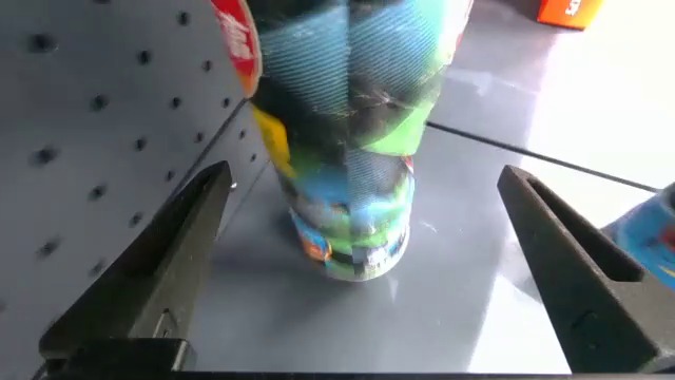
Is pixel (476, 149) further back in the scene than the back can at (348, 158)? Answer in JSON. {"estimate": true}
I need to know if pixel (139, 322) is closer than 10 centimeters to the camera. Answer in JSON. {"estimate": true}
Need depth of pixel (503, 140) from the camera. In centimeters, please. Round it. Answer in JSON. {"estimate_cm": 23}
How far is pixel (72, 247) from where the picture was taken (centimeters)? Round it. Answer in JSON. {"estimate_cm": 11}
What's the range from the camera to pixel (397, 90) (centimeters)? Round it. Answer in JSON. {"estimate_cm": 8}
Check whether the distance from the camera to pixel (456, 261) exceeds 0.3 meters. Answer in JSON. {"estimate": false}
